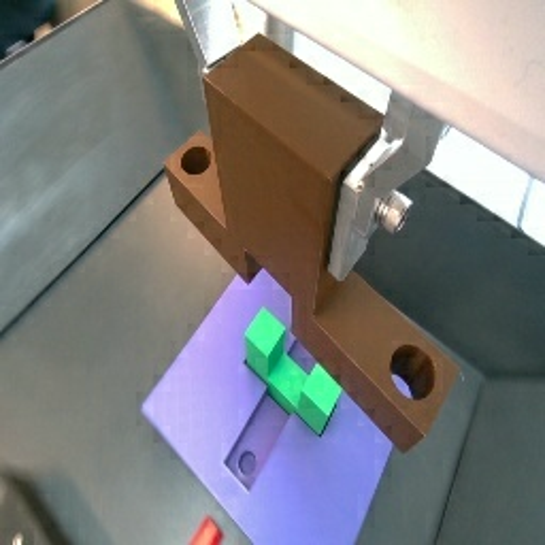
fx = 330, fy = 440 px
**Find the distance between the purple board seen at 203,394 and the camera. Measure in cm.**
35.9

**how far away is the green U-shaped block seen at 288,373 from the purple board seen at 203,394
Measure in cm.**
9.4

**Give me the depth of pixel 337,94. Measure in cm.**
11.3

